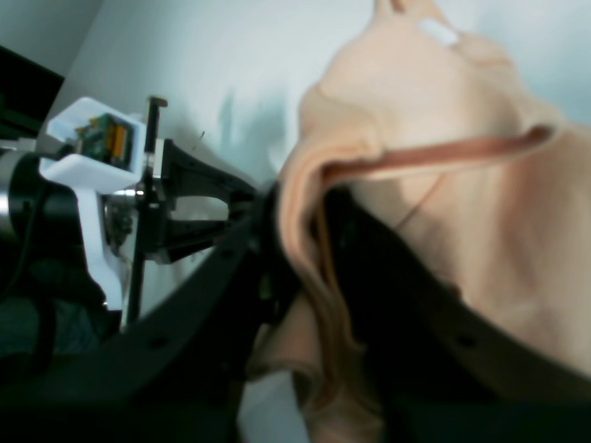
From the camera, point x=396, y=146 is more distant than point x=445, y=311 by 40 millimetres.
From the camera, point x=574, y=27 is more distant than point x=296, y=269 by 84 millimetres.
From the camera, point x=229, y=115 is more distant than point x=563, y=38 by 154 millimetres.
The straight-line distance between point x=234, y=250 and point x=445, y=311 is 50 millimetres.
Point x=574, y=27 lies at a distance from point x=396, y=146 of about 168 millimetres.
The camera sees point x=234, y=250 at a depth of 85 millimetres.
As the crow flies, point x=563, y=38 to point x=296, y=269 is 208 millimetres.
